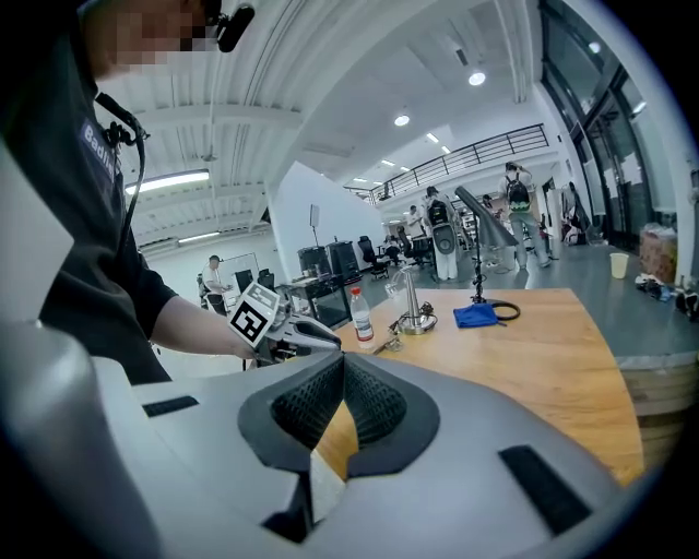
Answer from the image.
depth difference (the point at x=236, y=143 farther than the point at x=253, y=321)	5 ft
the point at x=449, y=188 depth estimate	16 ft
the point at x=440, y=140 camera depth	14 ft
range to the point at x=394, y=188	19 ft
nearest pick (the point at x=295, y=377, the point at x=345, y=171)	the point at x=295, y=377
